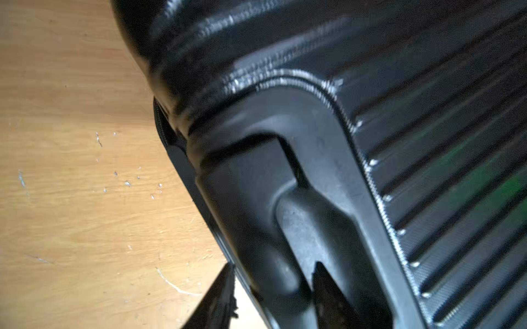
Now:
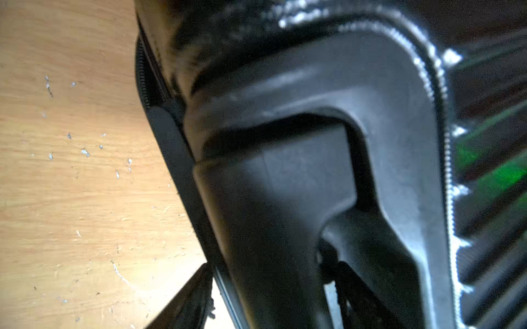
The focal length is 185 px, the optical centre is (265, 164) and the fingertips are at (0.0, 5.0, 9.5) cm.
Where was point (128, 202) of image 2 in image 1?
[162, 217]
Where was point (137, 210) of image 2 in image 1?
[170, 223]
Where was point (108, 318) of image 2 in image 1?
[158, 313]
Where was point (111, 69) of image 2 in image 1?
[139, 117]
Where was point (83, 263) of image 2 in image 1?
[135, 270]
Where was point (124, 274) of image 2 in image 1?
[166, 276]
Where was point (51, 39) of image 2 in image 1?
[97, 104]
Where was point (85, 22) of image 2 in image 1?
[118, 86]
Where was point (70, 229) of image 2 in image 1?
[123, 244]
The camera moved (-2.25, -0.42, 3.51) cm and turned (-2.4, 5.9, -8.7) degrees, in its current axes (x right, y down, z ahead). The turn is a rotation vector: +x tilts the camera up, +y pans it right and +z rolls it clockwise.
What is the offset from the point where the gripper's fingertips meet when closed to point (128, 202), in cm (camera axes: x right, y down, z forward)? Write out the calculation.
In image 1: (162, 217)
Lens distortion: small
Corrected for the turn = (162, 217) rotated by (2.4, -5.9, 8.7) degrees = (130, 194)
Shift in y = 194 − 202 = -8 px, too small to triangulate
Depth ≈ 19.3 cm
Right of the camera ≈ -14.5 cm
Down from the camera ≈ 3.7 cm
From the fingertips = (right, down, depth) − fingertips = (-14.5, 3.7, 19.3) − (0.0, 5.0, 9.5) = (-14.5, -1.3, 9.8) cm
Between the fingers? no
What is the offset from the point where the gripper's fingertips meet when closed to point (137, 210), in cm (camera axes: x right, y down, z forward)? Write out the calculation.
In image 1: (170, 223)
Lens distortion: small
Corrected for the turn = (170, 223) rotated by (2.4, -5.9, 8.7) degrees = (138, 201)
Shift in y = 201 − 210 = -9 px, too small to triangulate
Depth ≈ 19.7 cm
Right of the camera ≈ -13.8 cm
Down from the camera ≈ 4.6 cm
From the fingertips = (right, down, depth) − fingertips = (-13.8, 4.6, 19.7) − (0.0, 5.0, 9.5) = (-13.8, -0.4, 10.2) cm
Between the fingers? no
